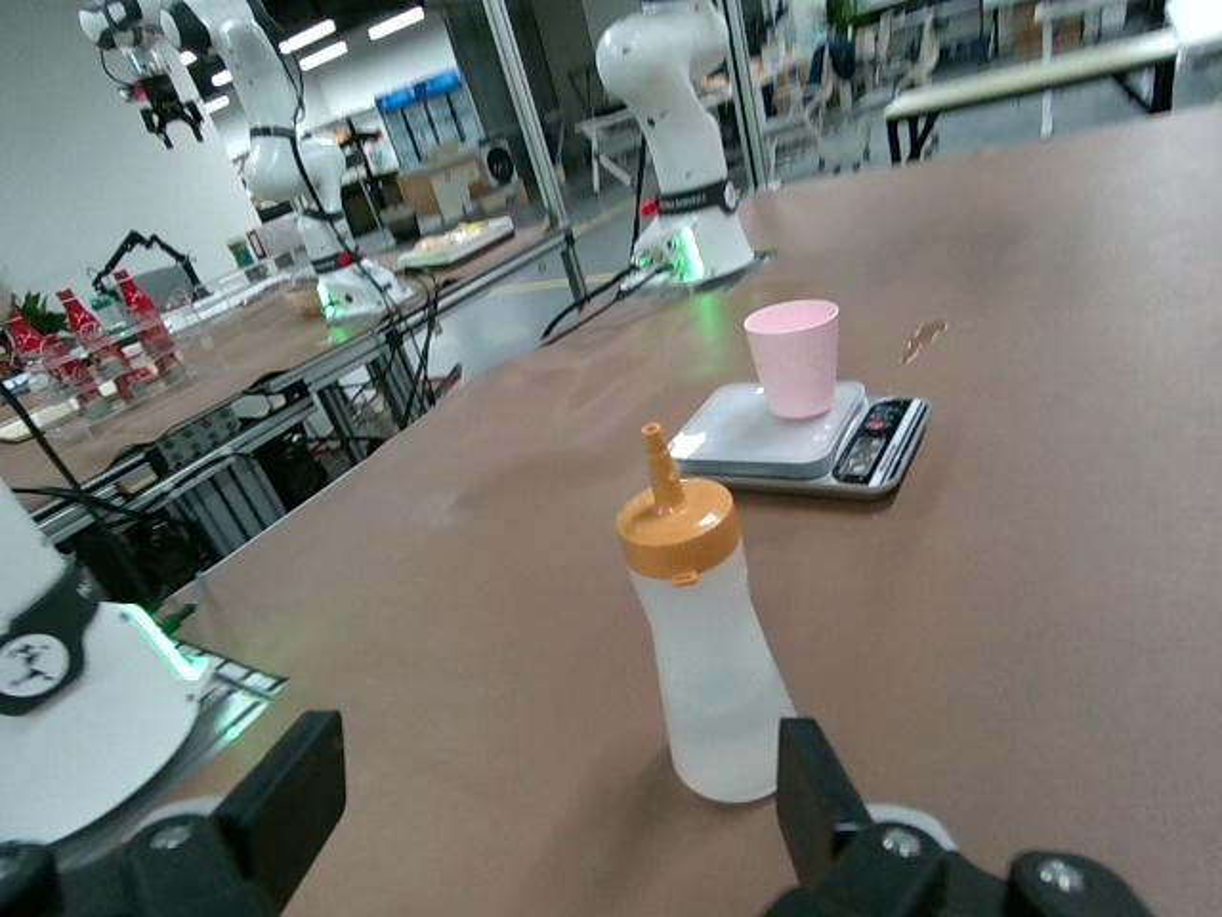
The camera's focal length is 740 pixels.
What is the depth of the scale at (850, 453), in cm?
63.6
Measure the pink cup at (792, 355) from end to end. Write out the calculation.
Actual size ≈ 10.0 cm
Edges: (792, 302), (792, 417)
Size in pixels = 417 - 302 = 115 px
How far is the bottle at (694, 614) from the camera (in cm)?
33.8
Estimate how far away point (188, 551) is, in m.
1.436
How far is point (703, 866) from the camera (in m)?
0.348
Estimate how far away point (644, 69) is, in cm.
101.5
